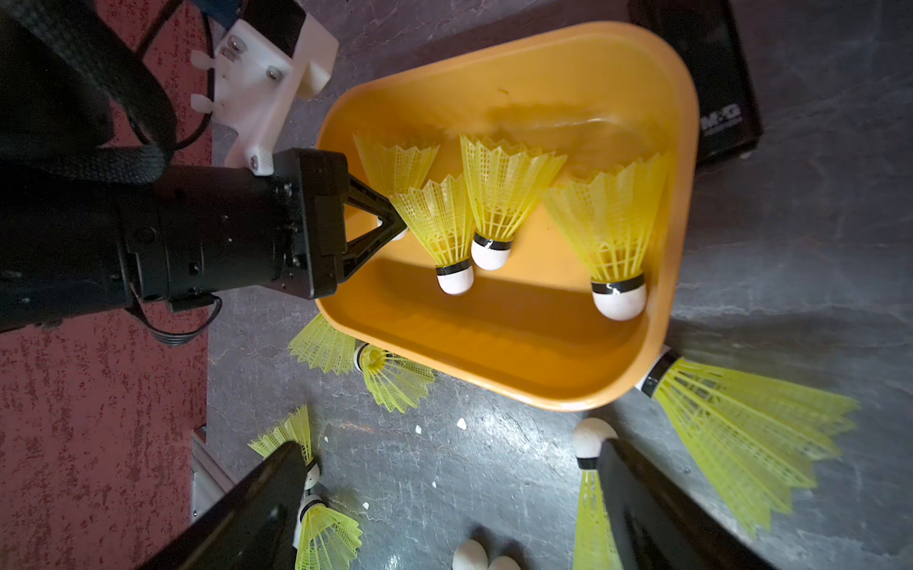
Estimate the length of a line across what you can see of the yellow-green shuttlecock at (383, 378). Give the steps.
Actual size ≈ 6.2 cm
Edges: (358, 368), (426, 396)
Size in pixels = √((426 − 358)² + (396 − 368)²) = 74 px
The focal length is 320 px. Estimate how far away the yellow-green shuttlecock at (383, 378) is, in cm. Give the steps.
Depth = focal length × actual size / size in pixels = 320 × 6.2 / 74 = 26.8 cm
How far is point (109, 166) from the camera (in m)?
0.11
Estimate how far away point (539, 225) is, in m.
0.22
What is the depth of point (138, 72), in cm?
9.5
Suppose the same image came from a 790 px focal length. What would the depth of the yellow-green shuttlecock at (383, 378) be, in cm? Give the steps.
Depth = focal length × actual size / size in pixels = 790 × 6.2 / 74 = 66.2 cm
